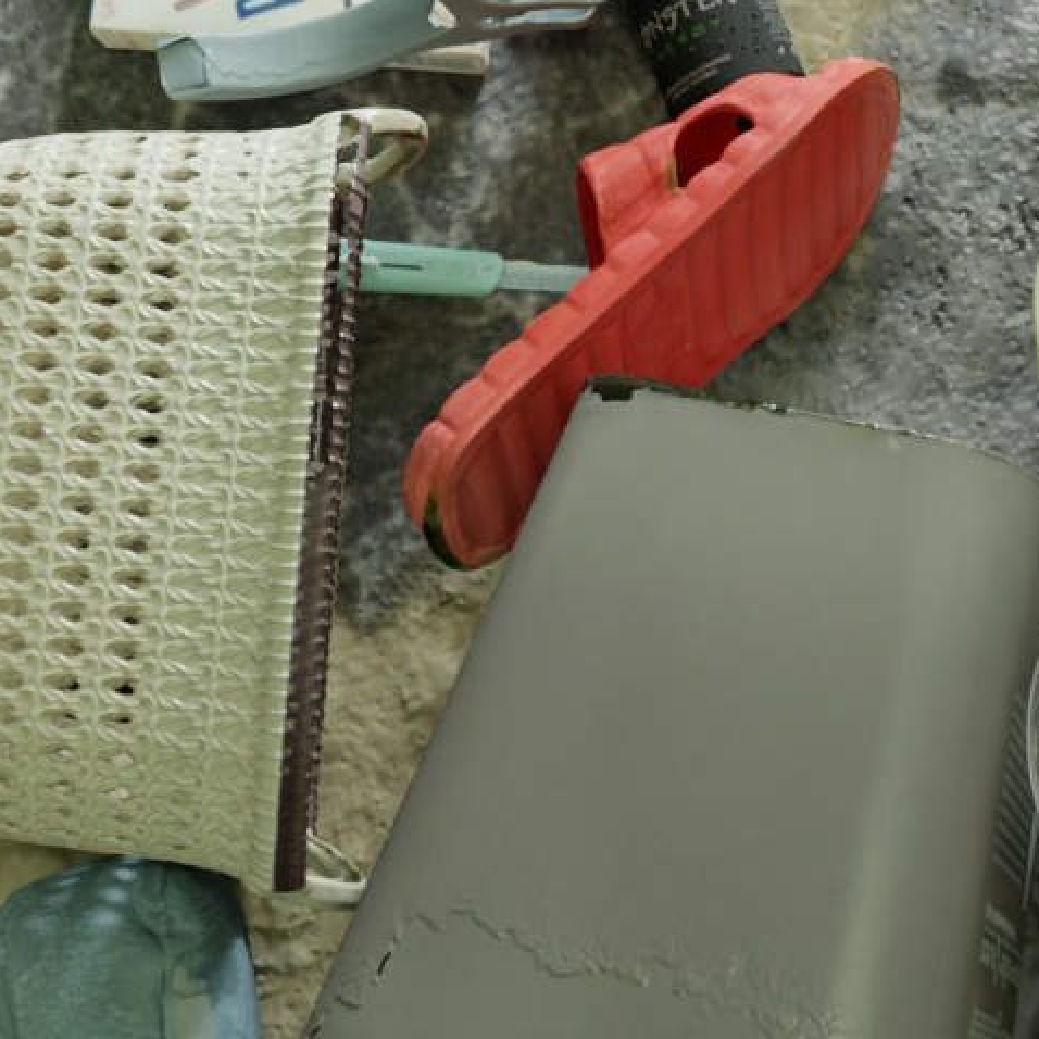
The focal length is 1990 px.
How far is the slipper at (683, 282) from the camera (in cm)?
69.3
